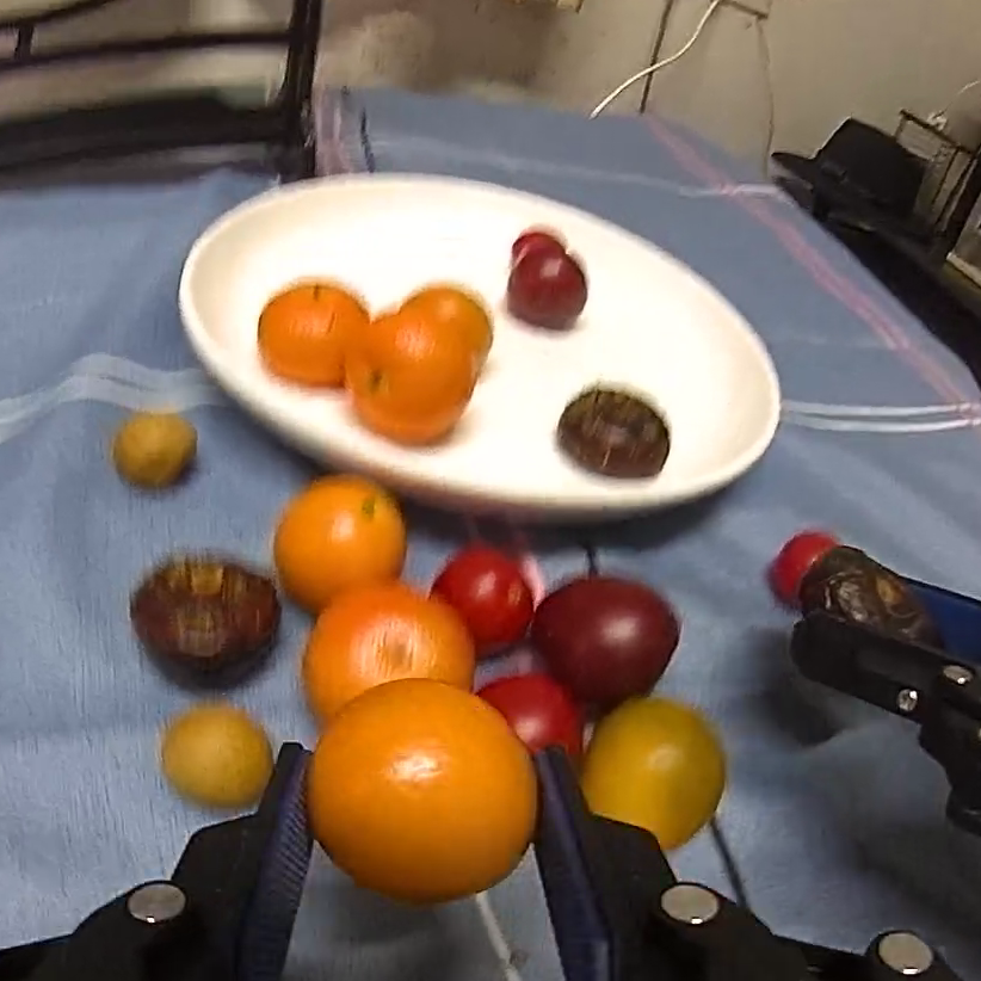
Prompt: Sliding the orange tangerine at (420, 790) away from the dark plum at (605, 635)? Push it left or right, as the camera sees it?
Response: left

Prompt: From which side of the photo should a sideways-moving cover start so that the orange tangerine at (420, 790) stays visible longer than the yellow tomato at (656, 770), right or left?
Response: right

